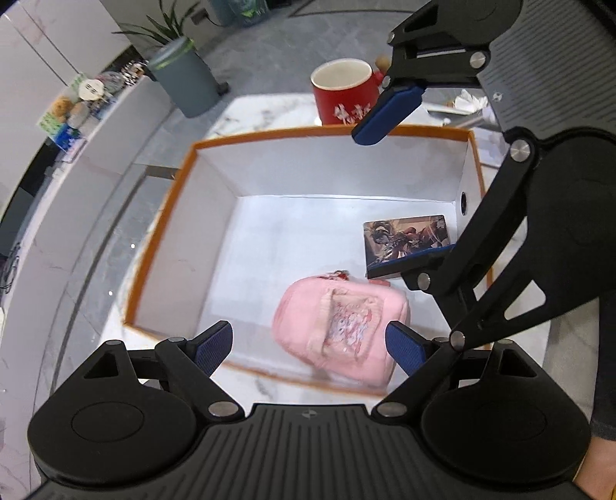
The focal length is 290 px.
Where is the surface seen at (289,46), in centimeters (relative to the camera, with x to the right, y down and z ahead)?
(-8.6, -101.7, 113.6)

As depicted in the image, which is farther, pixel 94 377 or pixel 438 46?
pixel 438 46

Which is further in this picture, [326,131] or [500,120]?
[326,131]

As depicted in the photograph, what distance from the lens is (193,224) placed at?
0.875 feet

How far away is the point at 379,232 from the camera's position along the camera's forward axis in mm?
252

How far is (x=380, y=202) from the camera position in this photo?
0.901ft

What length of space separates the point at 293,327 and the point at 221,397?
0.517ft

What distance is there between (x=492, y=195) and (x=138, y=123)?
4.814 ft

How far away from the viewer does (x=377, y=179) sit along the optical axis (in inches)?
9.86

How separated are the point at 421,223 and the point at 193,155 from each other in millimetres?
226

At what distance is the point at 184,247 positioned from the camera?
259 mm

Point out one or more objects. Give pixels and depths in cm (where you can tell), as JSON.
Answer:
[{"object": "orange-rimmed white box", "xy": [162, 215]}, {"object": "grey bin", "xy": [185, 76], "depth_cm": 95.9}, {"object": "pink pouch", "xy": [339, 327], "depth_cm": 20.9}, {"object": "red mug", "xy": [345, 95], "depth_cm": 25.2}, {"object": "picture card box", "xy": [404, 238], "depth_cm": 24.2}]

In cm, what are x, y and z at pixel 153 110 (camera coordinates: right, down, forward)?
(-75.2, -70.1, 112.6)

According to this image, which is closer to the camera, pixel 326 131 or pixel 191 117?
pixel 326 131

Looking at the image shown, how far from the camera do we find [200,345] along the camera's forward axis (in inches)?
3.87

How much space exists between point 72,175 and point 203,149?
3.845 feet

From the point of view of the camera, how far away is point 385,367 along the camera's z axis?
0.618ft

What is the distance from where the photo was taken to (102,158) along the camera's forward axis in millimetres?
1010
